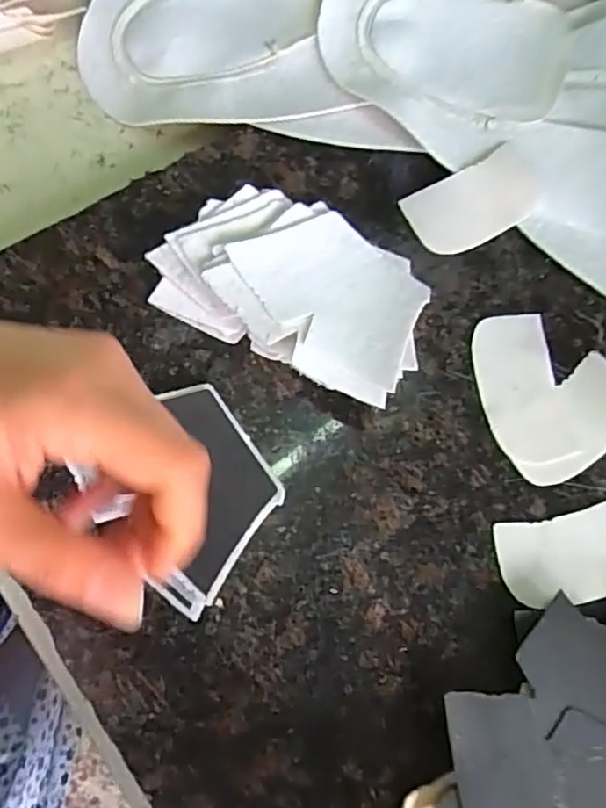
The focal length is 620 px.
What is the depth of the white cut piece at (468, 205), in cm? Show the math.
Opposite edges: (415, 234), (532, 171)
Actual size ≈ 7.9 cm
Size in pixels = √((532 − 415)² + (234 − 171)²) = 133 px
Distance = focal length × actual size ÷ size in pixels = 620 × 7.9 ÷ 133 = 36.8 cm
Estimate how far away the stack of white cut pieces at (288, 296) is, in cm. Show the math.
Opposite edges: (151, 251), (416, 370)
Actual size ≈ 15.4 cm
Size in pixels = √((416 − 151)² + (370 − 251)²) = 290 px
Distance = focal length × actual size ÷ size in pixels = 620 × 15.4 ÷ 290 = 32.9 cm
